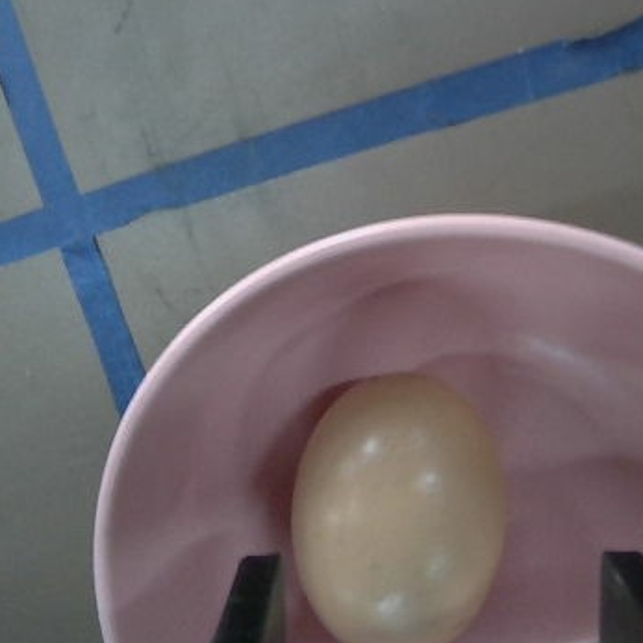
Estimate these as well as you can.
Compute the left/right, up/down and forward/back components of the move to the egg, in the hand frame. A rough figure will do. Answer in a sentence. I'd say 1 cm to the left, 2 cm up and 0 cm forward.
